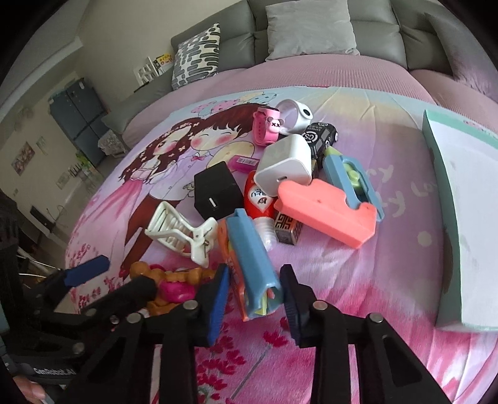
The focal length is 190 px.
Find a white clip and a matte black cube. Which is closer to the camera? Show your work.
White clip: pixel (173, 230), depth: about 12.2 cm
Matte black cube: pixel (217, 191), depth: about 16.1 cm
Compare the depths: 12.2 < 16.1
Closer: white clip
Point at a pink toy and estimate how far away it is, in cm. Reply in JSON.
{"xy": [267, 122], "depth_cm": 19.2}
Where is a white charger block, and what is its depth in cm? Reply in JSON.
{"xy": [286, 160], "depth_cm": 12.9}
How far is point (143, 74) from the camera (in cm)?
127.0
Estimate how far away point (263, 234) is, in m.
0.140
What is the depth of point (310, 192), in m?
0.118
